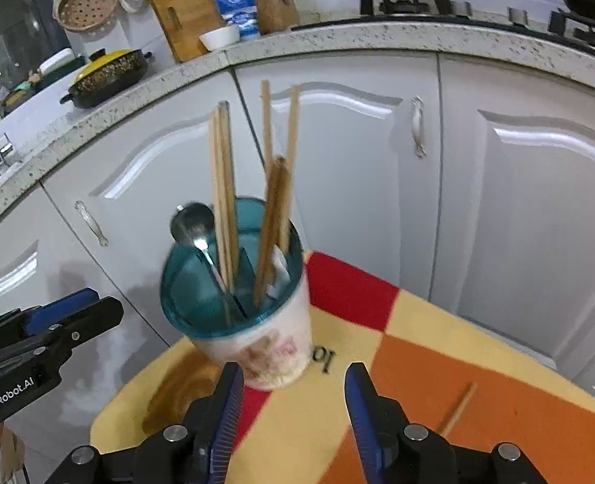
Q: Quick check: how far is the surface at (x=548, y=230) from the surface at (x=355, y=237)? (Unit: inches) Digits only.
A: 18.0
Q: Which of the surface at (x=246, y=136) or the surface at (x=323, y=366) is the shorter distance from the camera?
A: surface at (x=323, y=366)
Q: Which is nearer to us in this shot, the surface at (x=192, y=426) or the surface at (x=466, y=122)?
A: surface at (x=192, y=426)
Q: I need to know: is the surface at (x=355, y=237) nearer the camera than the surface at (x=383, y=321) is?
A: No
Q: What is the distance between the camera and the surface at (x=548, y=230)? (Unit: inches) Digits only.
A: 16.1
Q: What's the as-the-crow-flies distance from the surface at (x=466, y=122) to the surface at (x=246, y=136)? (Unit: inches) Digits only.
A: 19.9
